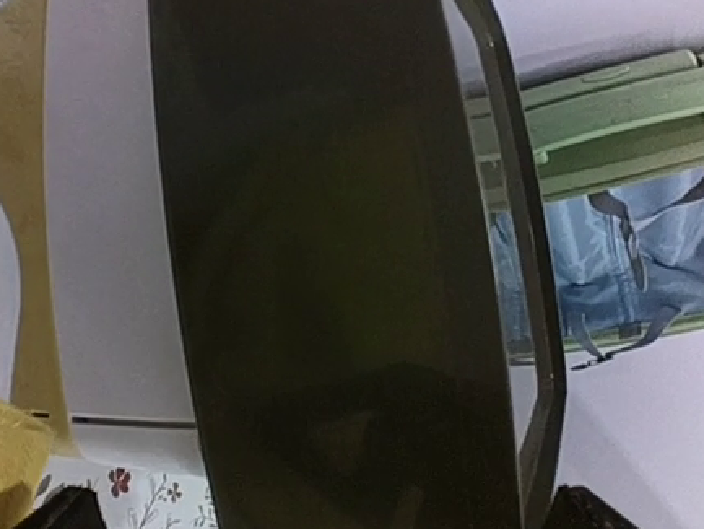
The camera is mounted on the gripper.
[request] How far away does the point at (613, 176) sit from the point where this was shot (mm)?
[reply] 367 mm from the camera.
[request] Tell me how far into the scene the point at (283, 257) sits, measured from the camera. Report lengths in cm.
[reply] Roughly 11.3 cm.
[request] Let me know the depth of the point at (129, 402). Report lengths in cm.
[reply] Approximately 15.3 cm.
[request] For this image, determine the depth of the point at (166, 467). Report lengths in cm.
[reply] Close to 15.3 cm.
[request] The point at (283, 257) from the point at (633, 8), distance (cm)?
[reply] I get 39.1 cm.
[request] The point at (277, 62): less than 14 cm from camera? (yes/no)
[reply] Yes.
